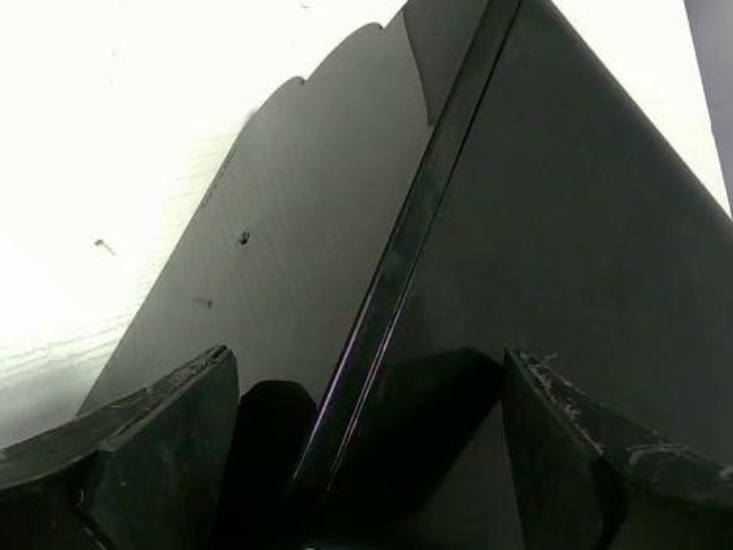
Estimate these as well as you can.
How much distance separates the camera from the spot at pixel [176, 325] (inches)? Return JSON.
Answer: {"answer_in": 8.8}
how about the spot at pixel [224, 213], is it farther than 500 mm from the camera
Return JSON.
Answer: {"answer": false}
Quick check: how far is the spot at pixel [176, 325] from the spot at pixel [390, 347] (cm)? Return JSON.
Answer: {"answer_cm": 12.3}
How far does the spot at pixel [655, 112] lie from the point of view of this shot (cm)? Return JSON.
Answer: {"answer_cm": 54.8}
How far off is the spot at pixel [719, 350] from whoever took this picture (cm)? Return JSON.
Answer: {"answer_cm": 20.4}
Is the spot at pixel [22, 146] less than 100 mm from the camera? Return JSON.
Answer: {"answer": false}
